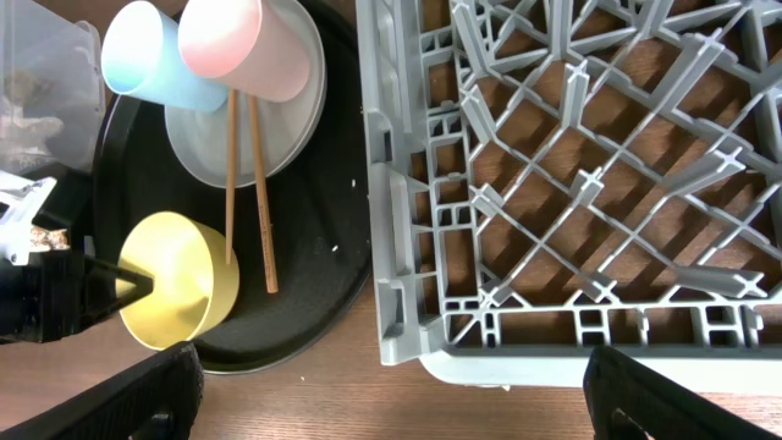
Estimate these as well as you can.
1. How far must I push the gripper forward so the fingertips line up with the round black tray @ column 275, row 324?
21.1 cm.
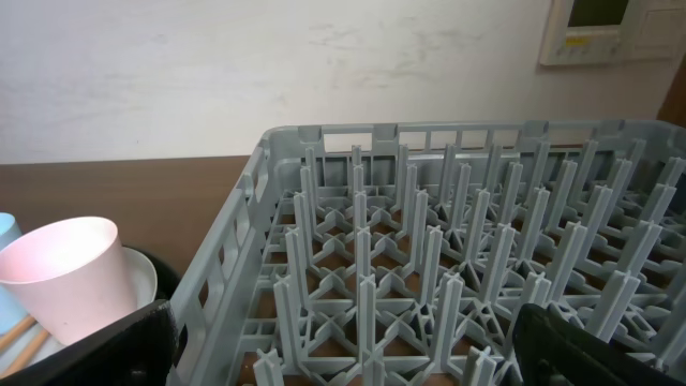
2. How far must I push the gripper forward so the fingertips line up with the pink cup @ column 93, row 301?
12.4 cm.
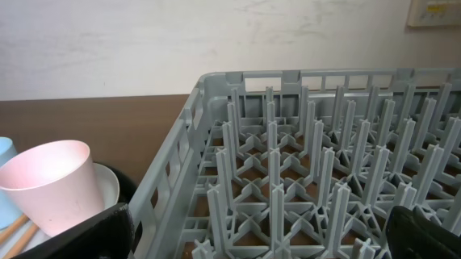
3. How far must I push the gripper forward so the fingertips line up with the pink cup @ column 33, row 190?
10.9 cm.
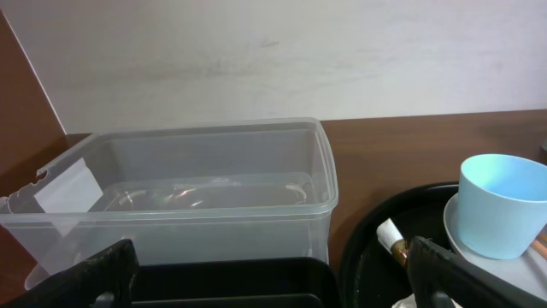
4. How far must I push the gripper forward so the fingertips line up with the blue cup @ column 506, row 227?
12.3 cm.
